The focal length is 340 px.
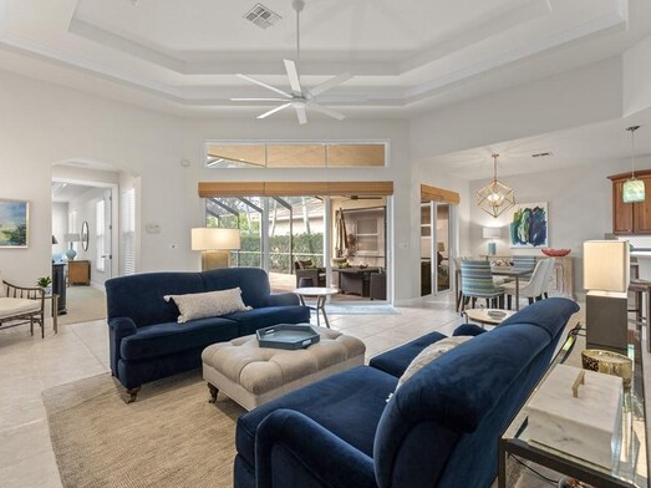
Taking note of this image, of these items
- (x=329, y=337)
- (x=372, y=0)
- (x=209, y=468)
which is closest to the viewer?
(x=209, y=468)

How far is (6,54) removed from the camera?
4.07 meters

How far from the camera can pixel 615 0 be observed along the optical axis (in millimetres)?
3483

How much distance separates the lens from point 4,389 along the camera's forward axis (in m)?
2.81

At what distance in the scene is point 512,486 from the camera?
1.74 metres

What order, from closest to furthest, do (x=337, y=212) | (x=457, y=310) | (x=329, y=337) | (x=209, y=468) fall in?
1. (x=209, y=468)
2. (x=329, y=337)
3. (x=457, y=310)
4. (x=337, y=212)

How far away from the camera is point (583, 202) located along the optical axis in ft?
23.5

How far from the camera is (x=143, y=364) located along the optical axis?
2688 millimetres

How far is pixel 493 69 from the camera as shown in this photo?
4691 millimetres

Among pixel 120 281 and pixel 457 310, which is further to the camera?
pixel 457 310

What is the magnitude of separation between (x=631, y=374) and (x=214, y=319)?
303cm

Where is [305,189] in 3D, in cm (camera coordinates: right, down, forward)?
(-37, -100, 623)

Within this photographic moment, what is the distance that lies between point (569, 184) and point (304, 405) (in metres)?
8.08

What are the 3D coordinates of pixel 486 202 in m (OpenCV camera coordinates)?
(3.92, -1.02, 8.32)

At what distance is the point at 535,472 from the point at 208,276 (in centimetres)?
323

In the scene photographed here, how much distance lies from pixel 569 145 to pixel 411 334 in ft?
13.7

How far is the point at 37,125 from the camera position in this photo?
4735mm

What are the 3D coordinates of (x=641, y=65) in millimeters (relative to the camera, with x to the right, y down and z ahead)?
(3700, -2092, 4013)

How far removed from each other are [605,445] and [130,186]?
8418 mm

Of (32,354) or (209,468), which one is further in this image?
(32,354)

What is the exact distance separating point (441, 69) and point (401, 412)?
17.3 ft

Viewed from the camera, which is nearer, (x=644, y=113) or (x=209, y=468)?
(x=209, y=468)

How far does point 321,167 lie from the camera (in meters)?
6.32
